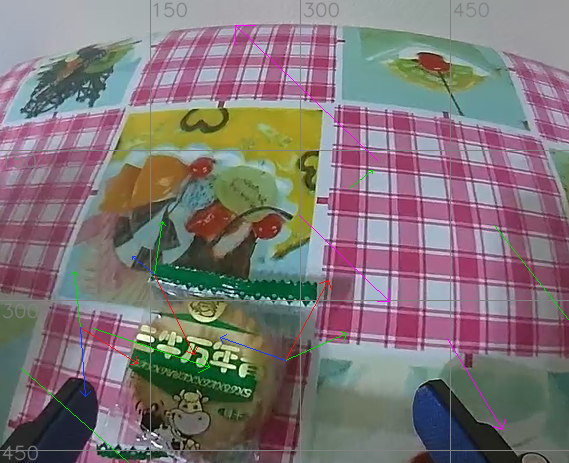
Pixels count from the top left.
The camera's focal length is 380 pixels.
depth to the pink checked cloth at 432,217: 16.1 centimeters
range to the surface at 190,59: 22.8 centimeters
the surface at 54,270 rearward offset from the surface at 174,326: 4.2 centimeters
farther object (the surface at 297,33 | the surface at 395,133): The surface at 297,33
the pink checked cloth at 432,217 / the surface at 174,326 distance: 11.6 centimeters
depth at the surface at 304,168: 18.0 centimeters
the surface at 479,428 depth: 7.5 centimeters
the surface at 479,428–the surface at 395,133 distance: 14.8 centimeters
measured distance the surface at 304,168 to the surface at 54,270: 13.3 centimeters
